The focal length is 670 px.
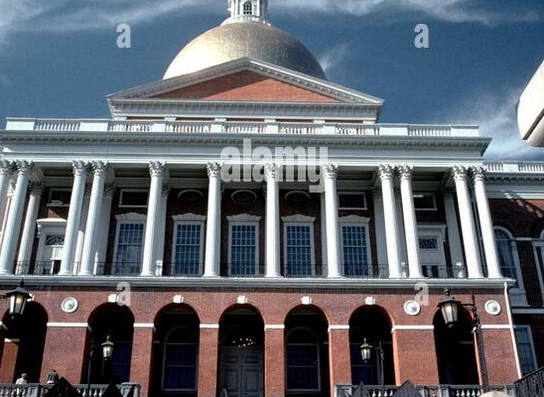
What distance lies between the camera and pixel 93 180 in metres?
33.9

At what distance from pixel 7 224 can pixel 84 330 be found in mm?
7079

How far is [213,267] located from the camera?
104 ft

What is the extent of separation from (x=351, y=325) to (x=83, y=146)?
53.2ft

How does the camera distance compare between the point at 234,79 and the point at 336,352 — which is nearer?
the point at 336,352

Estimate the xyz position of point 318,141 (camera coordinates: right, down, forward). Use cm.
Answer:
(237, -291, 3438)

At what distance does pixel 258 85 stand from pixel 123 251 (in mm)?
13874

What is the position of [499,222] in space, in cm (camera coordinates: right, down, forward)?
(1273, 138, 3722)

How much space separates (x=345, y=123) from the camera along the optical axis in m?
38.8

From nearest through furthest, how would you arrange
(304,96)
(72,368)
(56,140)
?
(72,368) → (56,140) → (304,96)

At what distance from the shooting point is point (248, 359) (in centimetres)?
3206

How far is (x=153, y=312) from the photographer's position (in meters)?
30.2

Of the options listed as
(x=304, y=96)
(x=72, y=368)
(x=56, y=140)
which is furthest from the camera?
(x=304, y=96)

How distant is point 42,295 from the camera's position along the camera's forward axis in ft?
97.9

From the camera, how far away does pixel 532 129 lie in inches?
174

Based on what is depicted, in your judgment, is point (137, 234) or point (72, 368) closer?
point (72, 368)

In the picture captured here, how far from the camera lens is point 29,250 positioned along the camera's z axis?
33485mm

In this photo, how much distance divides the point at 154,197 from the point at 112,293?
5572 millimetres

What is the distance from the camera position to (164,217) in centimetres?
3441

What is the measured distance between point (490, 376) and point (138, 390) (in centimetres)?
1506

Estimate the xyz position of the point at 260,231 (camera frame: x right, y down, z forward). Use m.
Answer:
(-0.61, 1.79, 35.41)

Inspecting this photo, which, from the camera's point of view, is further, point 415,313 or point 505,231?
point 505,231

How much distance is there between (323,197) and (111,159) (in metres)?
11.2
